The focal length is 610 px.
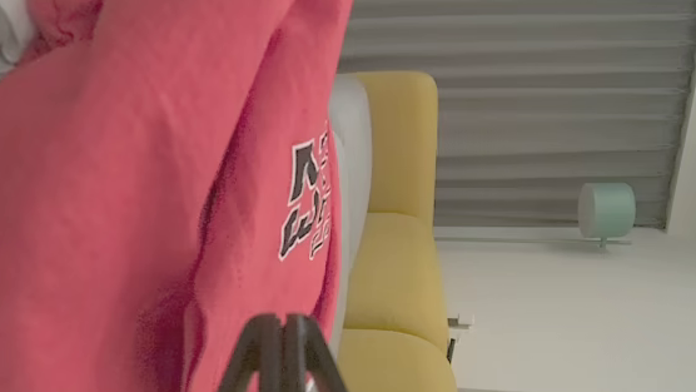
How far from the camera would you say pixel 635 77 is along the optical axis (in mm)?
3601

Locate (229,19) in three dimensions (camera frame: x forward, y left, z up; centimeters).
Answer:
(13.4, 2.5, 3.7)

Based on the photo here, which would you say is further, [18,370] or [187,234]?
[187,234]

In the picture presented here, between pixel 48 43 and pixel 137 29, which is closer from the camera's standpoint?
pixel 137 29

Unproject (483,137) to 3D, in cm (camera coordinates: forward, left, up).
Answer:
(371.3, -76.8, 32.5)

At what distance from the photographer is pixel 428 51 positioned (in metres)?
3.616

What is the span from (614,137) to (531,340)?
1757mm

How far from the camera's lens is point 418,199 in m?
2.896

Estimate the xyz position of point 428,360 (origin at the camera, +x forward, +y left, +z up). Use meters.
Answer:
(1.641, -0.217, -0.442)

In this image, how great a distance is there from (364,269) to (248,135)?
6.613ft

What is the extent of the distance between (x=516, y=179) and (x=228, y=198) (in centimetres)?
375.2

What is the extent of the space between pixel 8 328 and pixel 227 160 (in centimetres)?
6.6

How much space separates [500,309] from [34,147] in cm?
268.0

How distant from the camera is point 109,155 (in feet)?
0.362

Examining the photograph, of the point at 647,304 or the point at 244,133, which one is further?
the point at 647,304

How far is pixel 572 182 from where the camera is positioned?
3747mm

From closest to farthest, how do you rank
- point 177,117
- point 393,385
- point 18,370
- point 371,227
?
point 18,370 → point 177,117 → point 393,385 → point 371,227

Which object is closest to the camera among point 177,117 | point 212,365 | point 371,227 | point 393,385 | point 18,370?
point 18,370

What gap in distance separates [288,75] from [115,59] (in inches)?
2.04

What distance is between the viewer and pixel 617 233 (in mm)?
3251

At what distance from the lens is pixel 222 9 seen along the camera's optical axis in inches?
5.22

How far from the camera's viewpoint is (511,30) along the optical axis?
11.710ft

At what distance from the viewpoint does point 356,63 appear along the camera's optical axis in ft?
11.772
